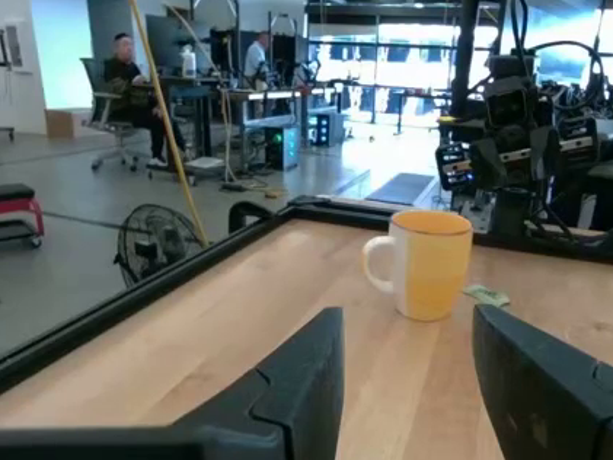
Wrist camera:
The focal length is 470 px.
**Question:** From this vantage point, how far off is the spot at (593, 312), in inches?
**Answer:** Maybe 19.9 in.

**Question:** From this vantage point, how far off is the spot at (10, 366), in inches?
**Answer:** Maybe 15.5 in.

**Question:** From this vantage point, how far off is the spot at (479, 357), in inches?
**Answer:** Maybe 3.8 in.

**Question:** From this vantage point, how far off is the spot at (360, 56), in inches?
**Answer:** Maybe 199.7 in.

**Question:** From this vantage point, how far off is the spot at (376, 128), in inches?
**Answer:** Maybe 206.0 in.

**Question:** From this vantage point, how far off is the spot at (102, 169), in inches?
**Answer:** Maybe 211.3 in.

